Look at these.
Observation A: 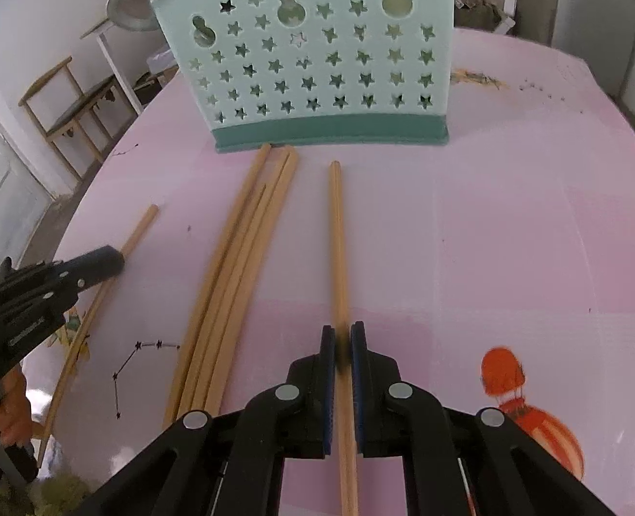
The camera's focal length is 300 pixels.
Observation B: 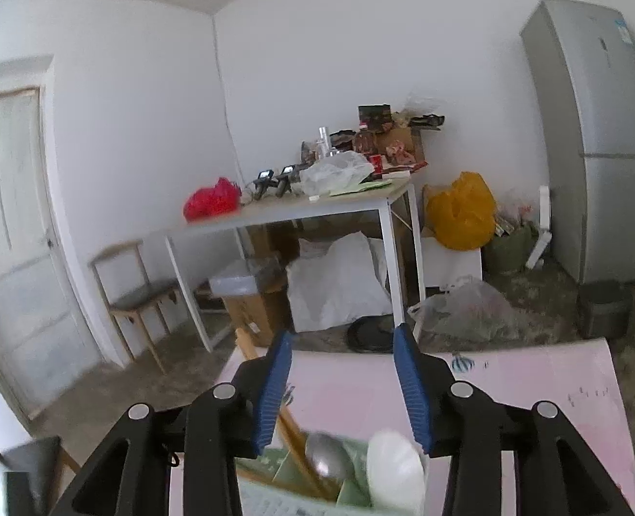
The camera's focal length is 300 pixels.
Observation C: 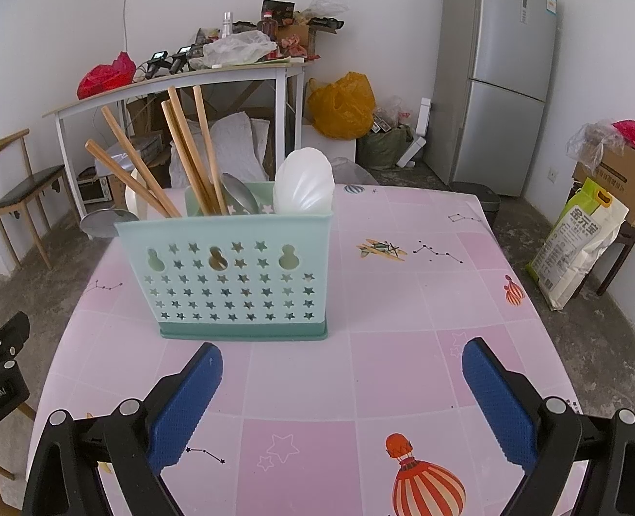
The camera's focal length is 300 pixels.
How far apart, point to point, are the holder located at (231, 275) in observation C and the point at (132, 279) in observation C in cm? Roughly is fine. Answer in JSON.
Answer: {"answer_cm": 22}
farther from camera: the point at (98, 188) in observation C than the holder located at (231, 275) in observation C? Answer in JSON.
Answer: {"answer": true}
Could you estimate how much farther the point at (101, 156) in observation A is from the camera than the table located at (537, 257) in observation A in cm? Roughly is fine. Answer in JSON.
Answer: {"answer_cm": 103}
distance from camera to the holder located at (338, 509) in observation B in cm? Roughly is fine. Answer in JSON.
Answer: {"answer_cm": 14}
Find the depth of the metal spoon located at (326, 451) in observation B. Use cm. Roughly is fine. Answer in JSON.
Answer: {"answer_cm": 19}
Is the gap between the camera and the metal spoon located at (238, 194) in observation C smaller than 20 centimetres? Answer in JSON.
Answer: {"answer": false}
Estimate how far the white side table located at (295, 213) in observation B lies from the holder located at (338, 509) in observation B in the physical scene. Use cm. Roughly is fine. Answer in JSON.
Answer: {"answer_cm": 90}
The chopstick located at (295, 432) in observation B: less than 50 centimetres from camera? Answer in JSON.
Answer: {"answer": true}
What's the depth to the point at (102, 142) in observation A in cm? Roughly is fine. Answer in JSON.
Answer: {"answer_cm": 142}
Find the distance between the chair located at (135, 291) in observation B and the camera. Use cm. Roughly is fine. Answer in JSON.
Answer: {"answer_cm": 158}
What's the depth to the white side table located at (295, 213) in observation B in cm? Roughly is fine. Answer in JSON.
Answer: {"answer_cm": 99}
